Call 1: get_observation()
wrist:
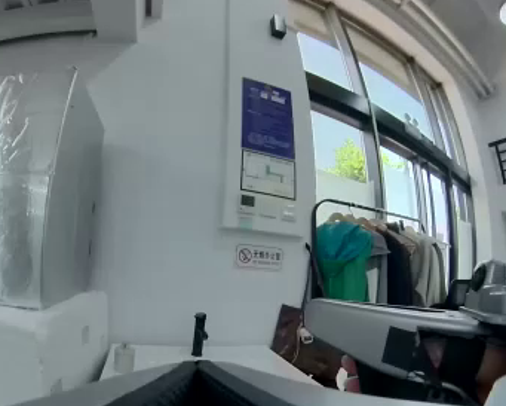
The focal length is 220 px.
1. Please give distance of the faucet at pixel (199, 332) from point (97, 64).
Looks like 140.8 centimeters.
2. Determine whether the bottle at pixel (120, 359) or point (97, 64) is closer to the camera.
The bottle at pixel (120, 359) is nearer.
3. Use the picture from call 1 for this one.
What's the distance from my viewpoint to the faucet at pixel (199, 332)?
I'd estimate 74.4 centimeters.
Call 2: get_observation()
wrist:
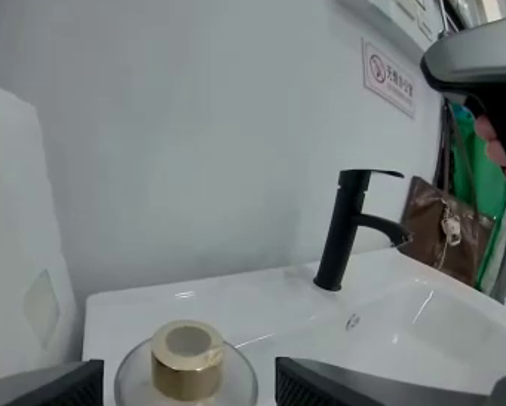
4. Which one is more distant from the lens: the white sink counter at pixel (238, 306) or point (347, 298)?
I'd go with point (347, 298).
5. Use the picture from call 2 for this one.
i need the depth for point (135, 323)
The camera is 18.4 centimeters from point (135, 323).
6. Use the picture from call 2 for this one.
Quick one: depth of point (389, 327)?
35.2 centimeters.
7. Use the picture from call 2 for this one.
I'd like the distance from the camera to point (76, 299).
It's about 21.8 centimeters away.
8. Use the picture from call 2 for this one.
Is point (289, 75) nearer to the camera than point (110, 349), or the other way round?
Point (110, 349) is nearer the lens.
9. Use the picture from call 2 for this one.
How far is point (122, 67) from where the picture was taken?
The depth is 22.6 centimeters.
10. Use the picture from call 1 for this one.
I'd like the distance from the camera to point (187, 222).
It's roughly 93.9 centimeters from the lens.
